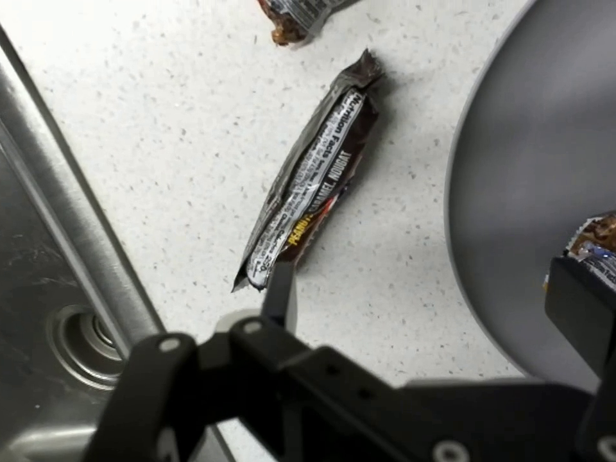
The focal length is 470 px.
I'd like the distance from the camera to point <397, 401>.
3.2 in.
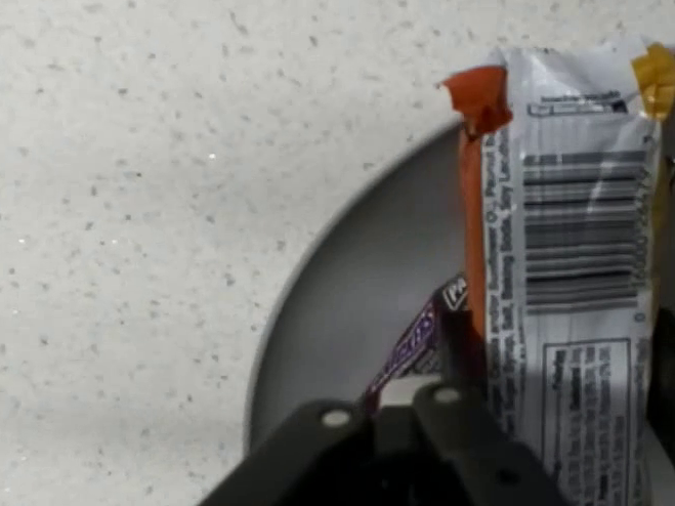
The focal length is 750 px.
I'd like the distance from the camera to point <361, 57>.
8.1 in.
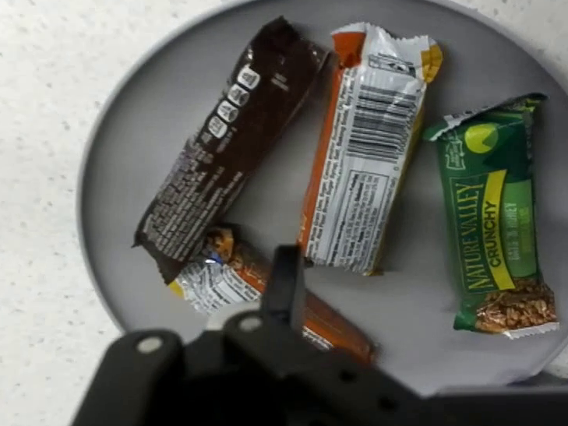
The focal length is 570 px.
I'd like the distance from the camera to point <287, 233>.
11.8 in.
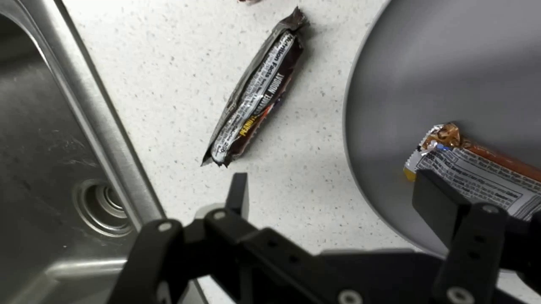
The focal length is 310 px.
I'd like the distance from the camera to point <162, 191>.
12.3 in.
